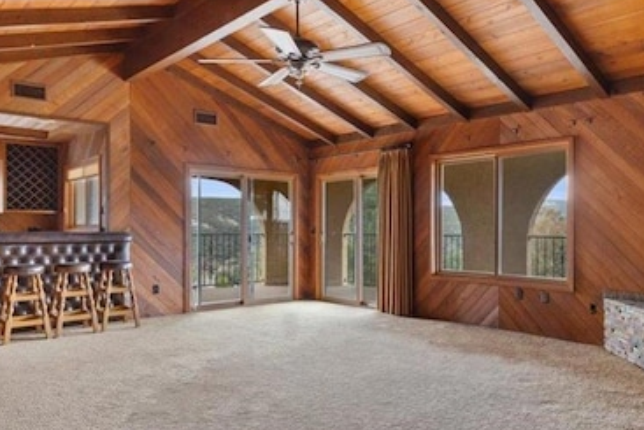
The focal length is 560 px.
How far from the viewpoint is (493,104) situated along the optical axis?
21.2ft

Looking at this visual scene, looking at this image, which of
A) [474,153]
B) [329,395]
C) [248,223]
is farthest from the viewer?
[248,223]

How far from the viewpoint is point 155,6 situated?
6016 mm

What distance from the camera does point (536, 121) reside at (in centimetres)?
604

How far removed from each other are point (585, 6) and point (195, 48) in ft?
12.7

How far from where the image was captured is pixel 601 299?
5470 millimetres

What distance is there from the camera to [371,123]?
798 centimetres

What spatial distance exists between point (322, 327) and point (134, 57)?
4083mm

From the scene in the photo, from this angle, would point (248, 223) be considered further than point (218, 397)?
Yes

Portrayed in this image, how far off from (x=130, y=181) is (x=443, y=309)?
4.33m

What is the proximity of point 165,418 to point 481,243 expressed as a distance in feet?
21.4

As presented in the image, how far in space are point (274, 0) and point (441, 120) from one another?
312 centimetres

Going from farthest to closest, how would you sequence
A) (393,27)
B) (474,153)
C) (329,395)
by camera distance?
(474,153) > (393,27) > (329,395)

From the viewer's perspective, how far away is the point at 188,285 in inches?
314

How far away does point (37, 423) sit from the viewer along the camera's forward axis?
3.62 metres

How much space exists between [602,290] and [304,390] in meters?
3.24

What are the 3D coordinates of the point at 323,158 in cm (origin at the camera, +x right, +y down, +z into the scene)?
(5, -91, 900)

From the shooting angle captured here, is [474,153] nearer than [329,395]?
No

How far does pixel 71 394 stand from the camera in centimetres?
421

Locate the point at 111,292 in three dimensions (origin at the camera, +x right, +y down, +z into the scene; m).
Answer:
(-2.40, 0.87, 6.81)

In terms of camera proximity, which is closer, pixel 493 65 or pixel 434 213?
pixel 493 65

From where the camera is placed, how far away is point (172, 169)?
787 cm

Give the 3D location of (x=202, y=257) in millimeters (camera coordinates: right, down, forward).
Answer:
(-1666, 582, 8247)
